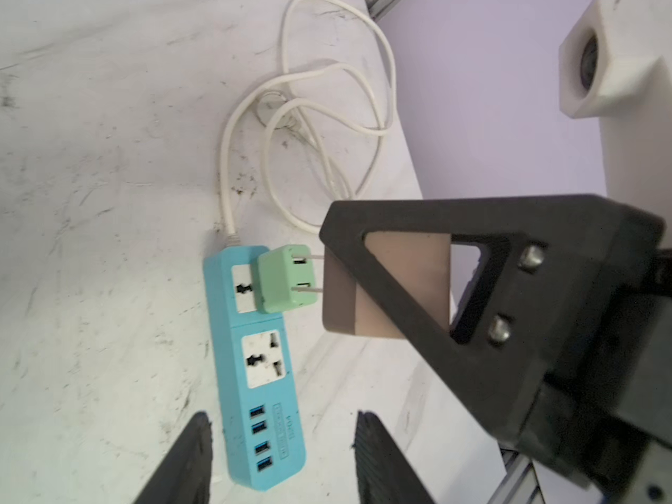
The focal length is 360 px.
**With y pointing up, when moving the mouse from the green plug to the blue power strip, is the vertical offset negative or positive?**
negative

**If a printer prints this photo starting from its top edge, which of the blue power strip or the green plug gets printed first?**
the green plug

